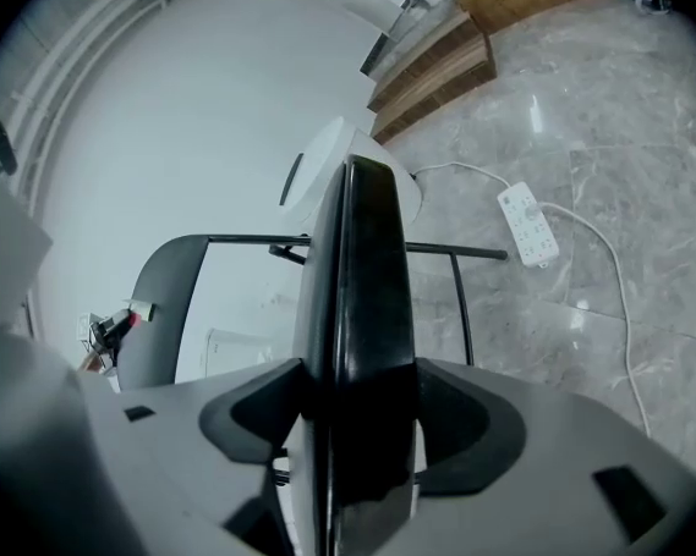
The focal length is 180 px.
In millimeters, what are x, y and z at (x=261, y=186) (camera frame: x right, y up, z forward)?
(-573, 595, 1069)

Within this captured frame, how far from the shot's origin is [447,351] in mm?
498

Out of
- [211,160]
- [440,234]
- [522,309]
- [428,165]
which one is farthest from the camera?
[211,160]

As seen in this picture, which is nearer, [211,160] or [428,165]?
[428,165]

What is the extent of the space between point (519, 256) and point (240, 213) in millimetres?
1368

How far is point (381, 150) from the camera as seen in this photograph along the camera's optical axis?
0.566 meters

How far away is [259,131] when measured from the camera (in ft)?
3.231

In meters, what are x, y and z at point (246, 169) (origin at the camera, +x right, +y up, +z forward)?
(-0.669, 0.702, 1.011)

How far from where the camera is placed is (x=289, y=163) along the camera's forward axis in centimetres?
110.9

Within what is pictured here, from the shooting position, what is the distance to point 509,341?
0.345 metres

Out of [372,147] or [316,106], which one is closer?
[372,147]

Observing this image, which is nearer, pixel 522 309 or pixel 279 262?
pixel 522 309

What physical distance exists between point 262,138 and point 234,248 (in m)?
0.772

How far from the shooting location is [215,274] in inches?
41.55

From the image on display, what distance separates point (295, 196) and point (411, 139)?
805 millimetres

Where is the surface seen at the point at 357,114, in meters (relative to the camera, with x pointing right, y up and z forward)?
(0.070, 1.366, 1.218)

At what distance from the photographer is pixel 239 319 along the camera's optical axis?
3.801 feet

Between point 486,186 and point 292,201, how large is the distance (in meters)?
0.712

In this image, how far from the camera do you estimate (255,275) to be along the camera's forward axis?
1.162 metres

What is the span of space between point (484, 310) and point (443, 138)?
79.7cm

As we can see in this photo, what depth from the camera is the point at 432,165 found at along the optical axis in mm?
717

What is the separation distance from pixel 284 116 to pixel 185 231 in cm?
103.6

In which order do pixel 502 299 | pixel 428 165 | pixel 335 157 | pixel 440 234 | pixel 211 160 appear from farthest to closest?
pixel 211 160 > pixel 428 165 > pixel 440 234 > pixel 335 157 > pixel 502 299
